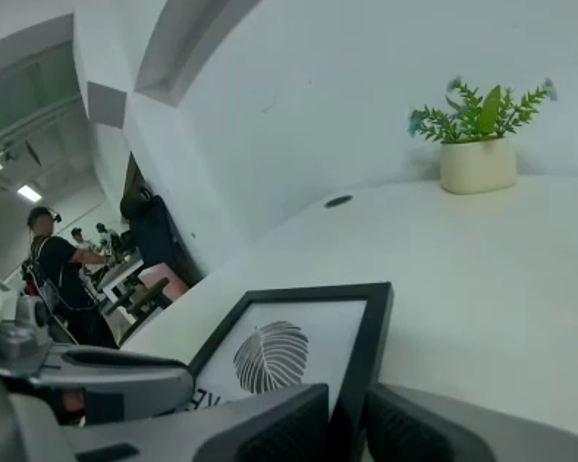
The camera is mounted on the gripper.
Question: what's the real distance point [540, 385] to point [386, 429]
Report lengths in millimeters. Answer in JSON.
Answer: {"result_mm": 84}

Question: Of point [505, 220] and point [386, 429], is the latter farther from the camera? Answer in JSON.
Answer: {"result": false}

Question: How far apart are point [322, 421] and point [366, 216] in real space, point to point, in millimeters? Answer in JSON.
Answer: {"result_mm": 314}

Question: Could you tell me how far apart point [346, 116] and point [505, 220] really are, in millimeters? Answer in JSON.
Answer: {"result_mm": 419}

